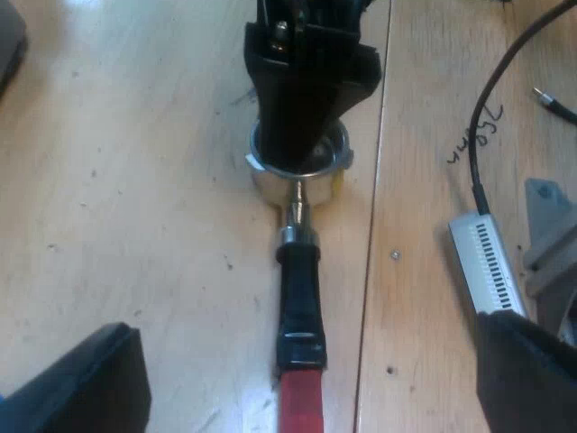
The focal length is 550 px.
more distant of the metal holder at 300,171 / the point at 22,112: point at 22,112
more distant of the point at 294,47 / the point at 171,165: point at 171,165
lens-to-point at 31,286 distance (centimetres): 30.2
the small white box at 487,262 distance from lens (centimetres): 30.7
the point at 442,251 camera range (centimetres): 33.9
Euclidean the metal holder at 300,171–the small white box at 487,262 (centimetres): 11.6
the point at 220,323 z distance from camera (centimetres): 30.4
